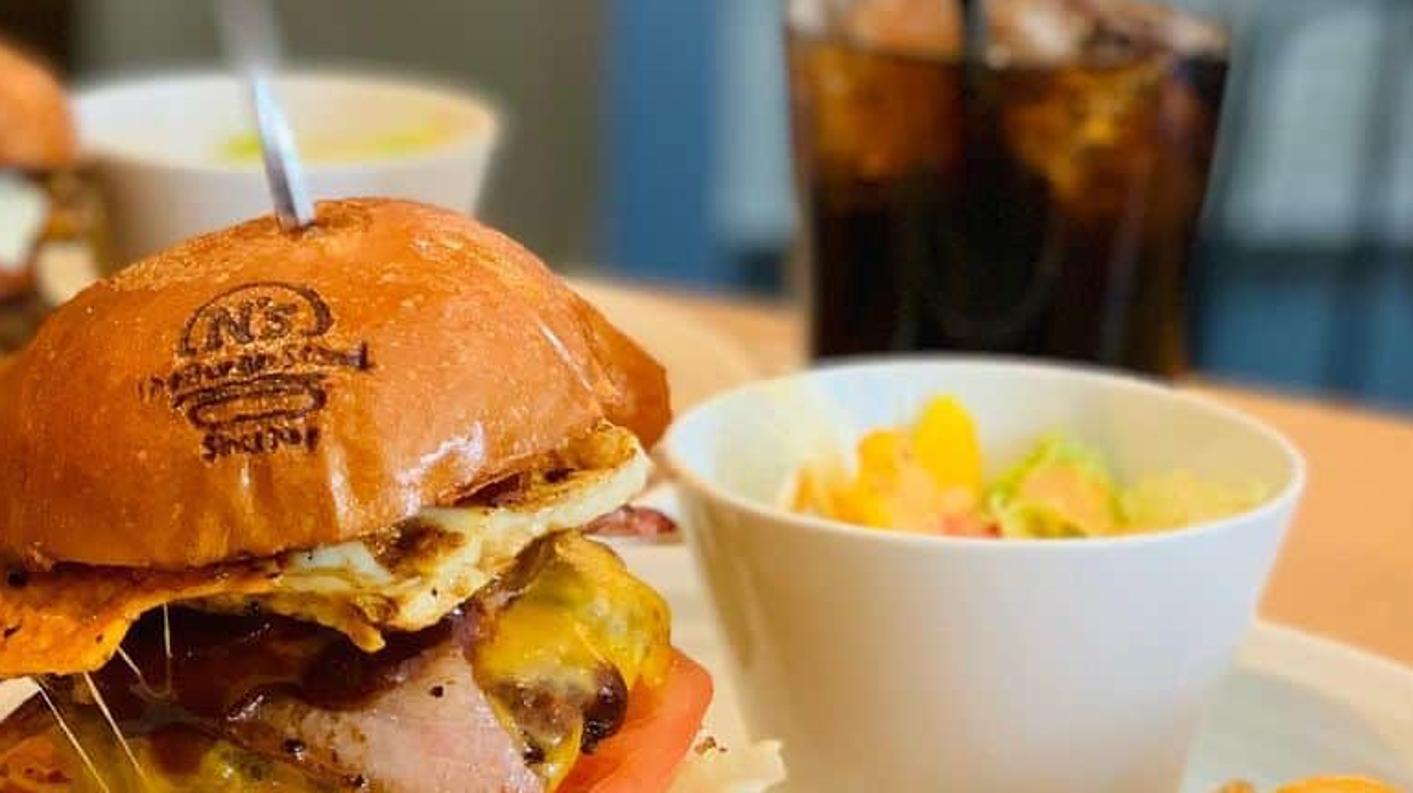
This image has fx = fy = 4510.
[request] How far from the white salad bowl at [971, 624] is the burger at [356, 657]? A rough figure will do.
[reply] Approximately 4 inches
